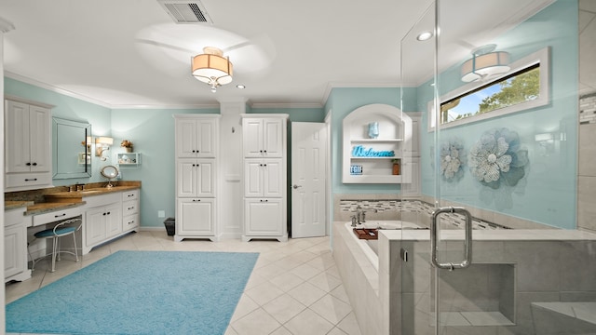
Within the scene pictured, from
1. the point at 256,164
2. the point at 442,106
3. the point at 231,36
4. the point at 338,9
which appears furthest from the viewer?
the point at 256,164

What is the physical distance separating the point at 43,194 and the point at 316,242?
160 inches

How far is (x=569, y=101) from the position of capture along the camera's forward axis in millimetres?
712

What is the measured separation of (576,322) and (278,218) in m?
3.25

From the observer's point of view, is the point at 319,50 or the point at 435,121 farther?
the point at 319,50

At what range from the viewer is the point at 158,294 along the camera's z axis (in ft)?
7.15

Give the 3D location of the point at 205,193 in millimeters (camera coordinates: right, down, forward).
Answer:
(-1602, 443, 3775)

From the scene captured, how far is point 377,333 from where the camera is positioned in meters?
1.34

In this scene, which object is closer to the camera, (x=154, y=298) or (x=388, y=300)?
(x=388, y=300)

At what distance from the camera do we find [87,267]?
276 cm

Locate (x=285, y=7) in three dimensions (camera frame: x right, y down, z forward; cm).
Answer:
(-9, -119, 163)

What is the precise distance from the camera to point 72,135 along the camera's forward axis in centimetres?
359

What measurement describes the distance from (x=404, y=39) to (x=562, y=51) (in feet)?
2.46

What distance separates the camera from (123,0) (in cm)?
155

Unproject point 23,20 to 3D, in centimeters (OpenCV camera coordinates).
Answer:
(-221, -118, 176)

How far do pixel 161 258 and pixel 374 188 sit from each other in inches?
124

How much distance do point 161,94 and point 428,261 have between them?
14.1 ft

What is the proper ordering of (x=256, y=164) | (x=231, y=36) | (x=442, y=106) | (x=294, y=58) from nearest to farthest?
(x=442, y=106) → (x=231, y=36) → (x=294, y=58) → (x=256, y=164)

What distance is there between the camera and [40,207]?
2678 mm

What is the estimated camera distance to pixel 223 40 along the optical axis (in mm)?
2049

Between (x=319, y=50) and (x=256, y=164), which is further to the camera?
(x=256, y=164)

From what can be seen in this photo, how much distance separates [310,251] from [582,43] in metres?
3.15

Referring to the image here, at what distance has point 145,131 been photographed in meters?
4.32
